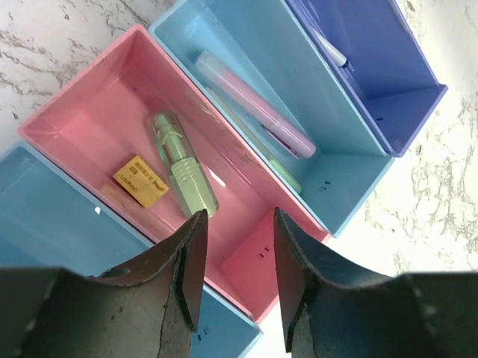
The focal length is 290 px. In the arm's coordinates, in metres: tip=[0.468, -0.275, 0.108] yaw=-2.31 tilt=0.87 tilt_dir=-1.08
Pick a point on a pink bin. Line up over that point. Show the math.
Pink bin: at (92, 127)
Where the gripper would land: (204, 198)
Gap right in the image ≈ -0.074 m
Gap up in the image ≈ 0.052 m
Image right, in the arm's axes = (cos(yaw), sin(yaw)) = (cos(-2.31), sin(-2.31)) = (-0.674, -0.739)
Image up, in the arm's axes = (-sin(yaw), cos(yaw)) = (0.739, -0.674)
Move = gap right × image right + gap up × image up = -0.074 × (-0.674, -0.739) + 0.052 × (0.739, -0.674) = (0.088, 0.020) m
New position = tip + move = (0.468, -0.275) + (0.088, 0.020) = (0.556, -0.255) m
Length of the move = √(0.088² + 0.020²) = 0.090 m
Lined up before the move (within 0.02 m)? 0.090 ≥ 0.02, so no
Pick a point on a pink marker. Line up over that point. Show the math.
Pink marker: at (210, 66)
Where the gripper would land: (204, 198)
Gap right in the image ≈ 0.004 m
Gap up in the image ≈ 0.093 m
Image right, in the arm's axes = (cos(yaw), sin(yaw)) = (cos(-2.31), sin(-2.31)) = (-0.674, -0.739)
Image up, in the arm's axes = (-sin(yaw), cos(yaw)) = (0.739, -0.674)
Move = gap right × image right + gap up × image up = 0.004 × (-0.674, -0.739) + 0.093 × (0.739, -0.674) = (0.066, -0.066) m
New position = tip + move = (0.468, -0.275) + (0.066, -0.066) = (0.534, -0.341) m
Length of the move = √(0.066² + (-0.066)²) = 0.093 m
Lined up before the move (within 0.02 m)? 0.093 ≥ 0.02, so no
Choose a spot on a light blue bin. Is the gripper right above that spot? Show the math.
Light blue bin: at (258, 37)
Where the gripper would land: (204, 198)
Gap right in the image ≈ 0.036 m
Gap up in the image ≈ 0.114 m
Image right, in the arm's axes = (cos(yaw), sin(yaw)) = (cos(-2.31), sin(-2.31)) = (-0.674, -0.739)
Image up, in the arm's axes = (-sin(yaw), cos(yaw)) = (0.739, -0.674)
Move = gap right × image right + gap up × image up = 0.036 × (-0.674, -0.739) + 0.114 × (0.739, -0.674) = (0.060, -0.103) m
New position = tip + move = (0.468, -0.275) + (0.060, -0.103) = (0.528, -0.378) m
Length of the move = √(0.060² + (-0.103)²) = 0.119 m
Lined up (within 0.02 m)? 0.119 ≥ 0.02, so no
